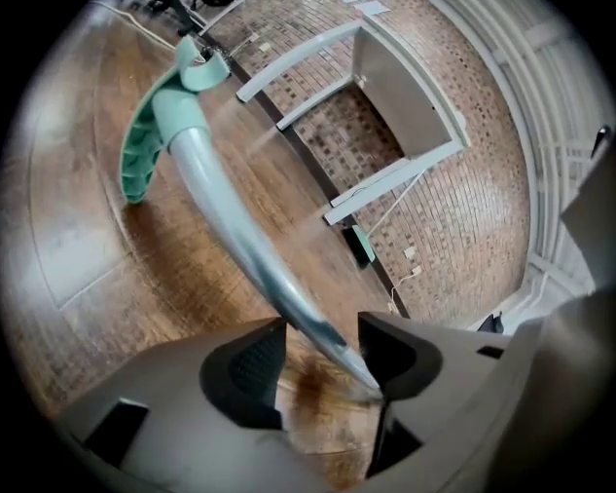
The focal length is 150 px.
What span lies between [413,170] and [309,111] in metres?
0.862

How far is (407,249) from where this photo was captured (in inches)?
45.04

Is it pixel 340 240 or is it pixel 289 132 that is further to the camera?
pixel 289 132

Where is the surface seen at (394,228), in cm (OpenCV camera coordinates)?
(71.4, -14.8, 109.3)

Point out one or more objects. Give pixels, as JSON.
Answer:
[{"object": "pan", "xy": [142, 144]}, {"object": "handle", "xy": [230, 221]}]

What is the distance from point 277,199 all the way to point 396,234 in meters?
1.141

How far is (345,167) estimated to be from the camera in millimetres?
970

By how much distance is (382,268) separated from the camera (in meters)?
1.254

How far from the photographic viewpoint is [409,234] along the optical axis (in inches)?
42.81

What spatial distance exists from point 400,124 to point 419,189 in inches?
20.92

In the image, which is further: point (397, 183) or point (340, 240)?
point (340, 240)

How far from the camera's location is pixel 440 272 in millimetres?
1167

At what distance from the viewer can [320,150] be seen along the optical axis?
0.946 m

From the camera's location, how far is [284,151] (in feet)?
2.042

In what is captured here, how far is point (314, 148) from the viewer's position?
94.6 centimetres

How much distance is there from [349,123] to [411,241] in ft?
3.489

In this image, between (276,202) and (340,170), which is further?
(340,170)

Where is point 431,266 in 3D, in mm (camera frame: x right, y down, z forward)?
(1204, 201, 1162)
